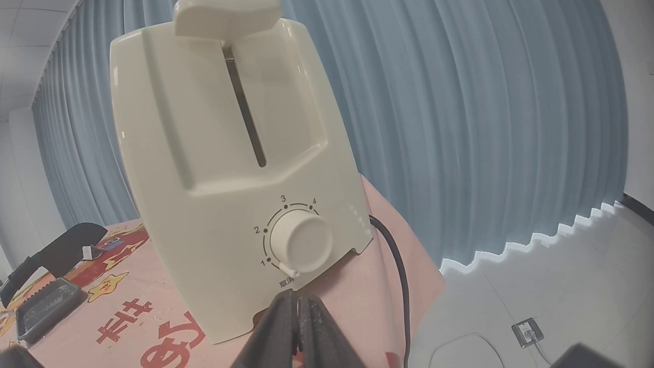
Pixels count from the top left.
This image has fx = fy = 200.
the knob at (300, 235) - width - 3 centimeters
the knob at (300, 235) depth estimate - 9 centimeters
